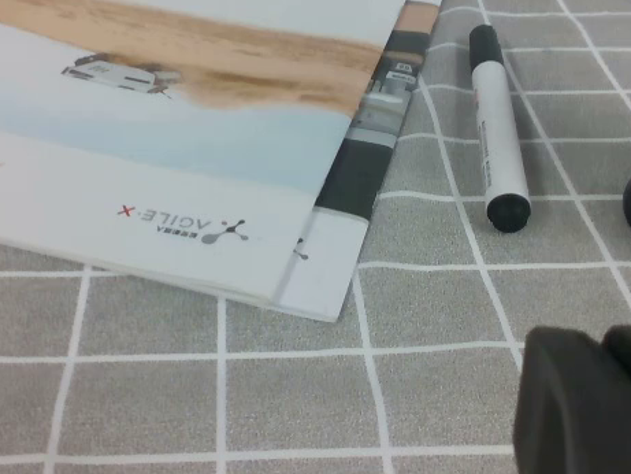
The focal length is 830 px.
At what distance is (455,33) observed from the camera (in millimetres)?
420

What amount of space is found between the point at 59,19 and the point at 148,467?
0.272 metres

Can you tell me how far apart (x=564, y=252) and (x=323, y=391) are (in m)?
0.105

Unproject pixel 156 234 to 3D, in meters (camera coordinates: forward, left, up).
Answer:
(0.306, 0.059, 0.001)

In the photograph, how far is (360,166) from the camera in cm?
33.6

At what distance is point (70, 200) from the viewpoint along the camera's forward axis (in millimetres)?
321

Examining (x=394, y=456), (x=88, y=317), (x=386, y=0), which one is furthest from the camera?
(x=386, y=0)

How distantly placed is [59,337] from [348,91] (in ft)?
0.565

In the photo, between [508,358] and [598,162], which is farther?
[598,162]

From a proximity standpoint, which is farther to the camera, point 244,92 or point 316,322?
point 244,92

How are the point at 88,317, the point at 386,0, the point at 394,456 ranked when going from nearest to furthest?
the point at 394,456, the point at 88,317, the point at 386,0

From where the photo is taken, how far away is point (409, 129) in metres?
0.359

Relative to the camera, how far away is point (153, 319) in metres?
0.281

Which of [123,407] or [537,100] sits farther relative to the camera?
[537,100]

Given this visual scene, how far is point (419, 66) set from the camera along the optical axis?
39.4 cm

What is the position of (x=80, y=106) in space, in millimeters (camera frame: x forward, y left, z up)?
(367, 105, 58)

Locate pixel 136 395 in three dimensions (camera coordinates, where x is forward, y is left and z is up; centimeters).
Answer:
(25.8, 5.6, -4.9)

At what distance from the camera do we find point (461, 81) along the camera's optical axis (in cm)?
38.6

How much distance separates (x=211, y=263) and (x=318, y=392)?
6.5 cm

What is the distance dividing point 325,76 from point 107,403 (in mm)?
192

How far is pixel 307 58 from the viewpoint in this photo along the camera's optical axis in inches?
15.63

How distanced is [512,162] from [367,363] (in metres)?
0.104

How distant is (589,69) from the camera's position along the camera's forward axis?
39.3 centimetres
